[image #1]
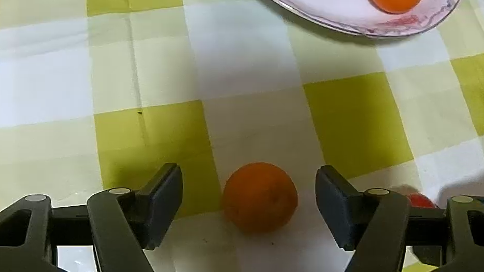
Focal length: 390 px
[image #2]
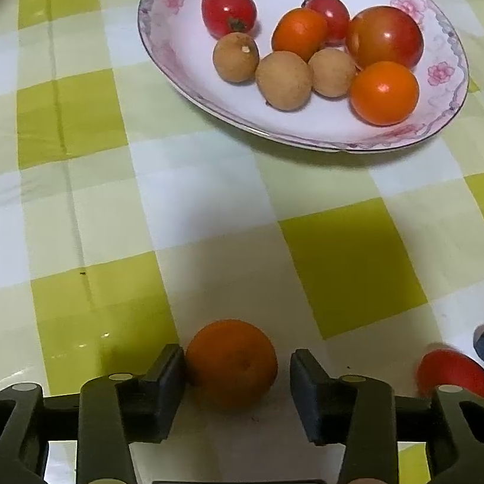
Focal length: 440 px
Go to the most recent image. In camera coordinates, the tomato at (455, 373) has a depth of 6 in.
